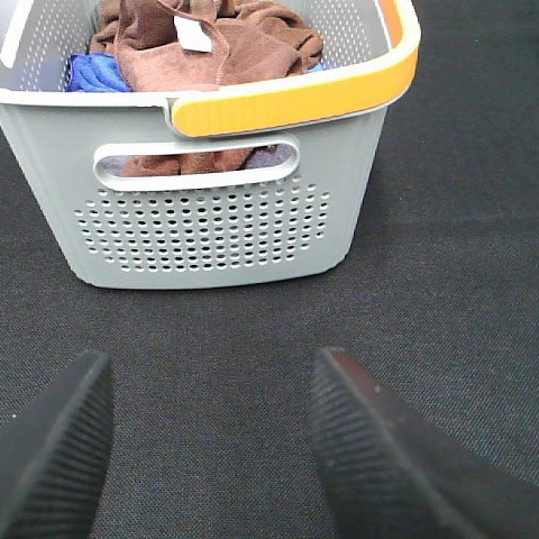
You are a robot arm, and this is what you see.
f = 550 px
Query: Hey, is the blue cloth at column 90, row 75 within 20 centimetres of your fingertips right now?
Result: no
